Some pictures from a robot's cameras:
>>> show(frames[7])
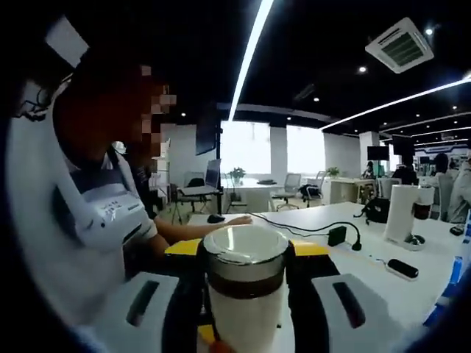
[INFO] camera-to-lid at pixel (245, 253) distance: 8 cm.
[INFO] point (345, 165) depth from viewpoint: 519 cm.
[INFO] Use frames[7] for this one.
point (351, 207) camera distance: 91 cm.
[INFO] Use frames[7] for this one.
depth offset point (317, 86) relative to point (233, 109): -101 cm.
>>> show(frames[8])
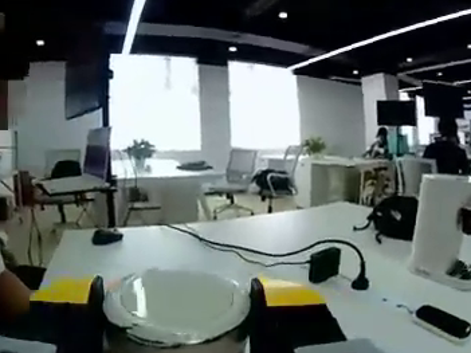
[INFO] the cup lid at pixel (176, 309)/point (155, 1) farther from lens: Point (155, 1).
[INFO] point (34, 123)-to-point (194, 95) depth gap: 154 cm.
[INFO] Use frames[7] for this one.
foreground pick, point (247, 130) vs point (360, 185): Point (360, 185).
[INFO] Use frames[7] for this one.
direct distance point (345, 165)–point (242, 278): 649 cm.
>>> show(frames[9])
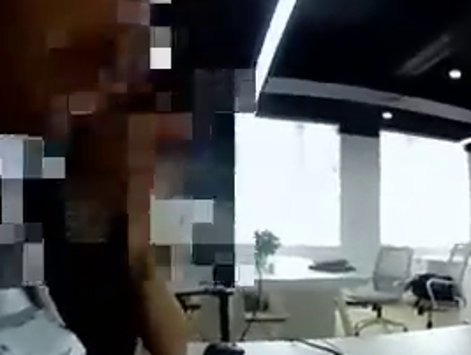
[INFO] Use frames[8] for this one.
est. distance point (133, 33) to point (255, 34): 213 cm.
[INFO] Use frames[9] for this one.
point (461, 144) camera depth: 521 cm.
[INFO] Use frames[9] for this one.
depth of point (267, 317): 306 cm.
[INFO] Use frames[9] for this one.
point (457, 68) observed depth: 355 cm.
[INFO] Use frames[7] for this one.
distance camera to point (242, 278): 7 cm.
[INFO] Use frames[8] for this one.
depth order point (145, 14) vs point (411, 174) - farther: Point (145, 14).
